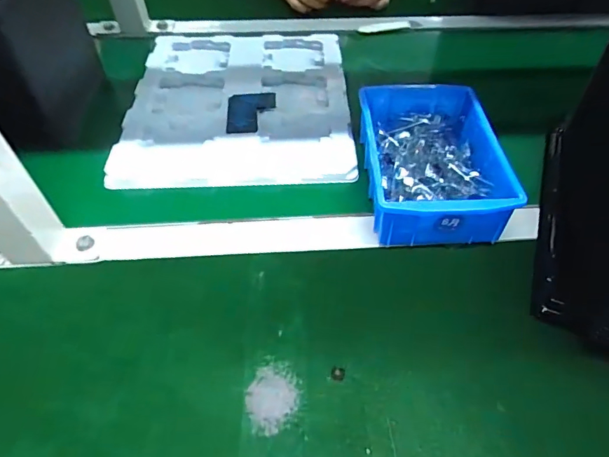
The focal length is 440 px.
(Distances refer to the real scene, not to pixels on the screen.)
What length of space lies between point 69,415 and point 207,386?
100mm

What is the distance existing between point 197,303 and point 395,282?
18.2 cm

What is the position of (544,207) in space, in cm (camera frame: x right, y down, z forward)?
(25.5, -2.2, 45.5)

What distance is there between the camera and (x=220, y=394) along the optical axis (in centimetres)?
34.4

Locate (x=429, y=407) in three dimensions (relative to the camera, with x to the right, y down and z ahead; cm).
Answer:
(9.6, 13.7, 33.2)

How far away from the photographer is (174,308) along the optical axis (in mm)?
397

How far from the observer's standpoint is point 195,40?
27.77 inches

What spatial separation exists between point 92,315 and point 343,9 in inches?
25.99

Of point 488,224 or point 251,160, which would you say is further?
point 251,160

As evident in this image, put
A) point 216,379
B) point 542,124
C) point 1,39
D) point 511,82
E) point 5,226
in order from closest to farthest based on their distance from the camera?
point 216,379, point 5,226, point 1,39, point 542,124, point 511,82

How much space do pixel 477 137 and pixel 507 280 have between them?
165mm

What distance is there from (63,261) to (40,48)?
25.4 centimetres

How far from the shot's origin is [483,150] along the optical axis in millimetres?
458

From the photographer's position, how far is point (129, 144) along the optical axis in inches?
20.62

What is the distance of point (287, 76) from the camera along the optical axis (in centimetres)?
63.0

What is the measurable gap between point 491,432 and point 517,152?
0.360 m

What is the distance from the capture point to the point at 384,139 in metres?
0.496

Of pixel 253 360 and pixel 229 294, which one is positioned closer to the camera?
pixel 253 360

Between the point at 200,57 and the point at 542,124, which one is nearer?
the point at 542,124

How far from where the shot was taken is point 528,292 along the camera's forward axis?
1.269 feet

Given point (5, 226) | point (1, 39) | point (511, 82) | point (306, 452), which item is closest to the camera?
point (306, 452)

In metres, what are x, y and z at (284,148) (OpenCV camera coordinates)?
(-0.023, -0.096, 0.529)

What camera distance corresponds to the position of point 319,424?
0.327 m
